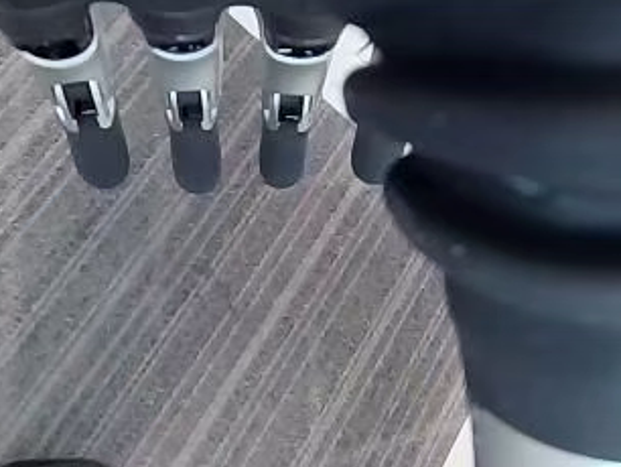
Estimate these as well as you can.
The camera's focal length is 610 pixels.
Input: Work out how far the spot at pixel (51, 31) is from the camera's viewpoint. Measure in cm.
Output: Estimated at 11.3 centimeters.
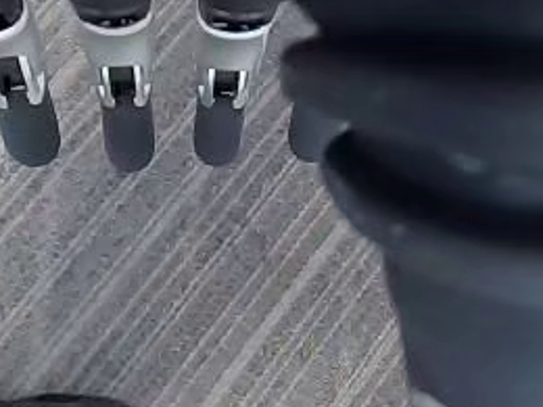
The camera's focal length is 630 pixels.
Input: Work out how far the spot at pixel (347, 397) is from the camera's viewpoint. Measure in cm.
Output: Estimated at 63.8 centimeters.
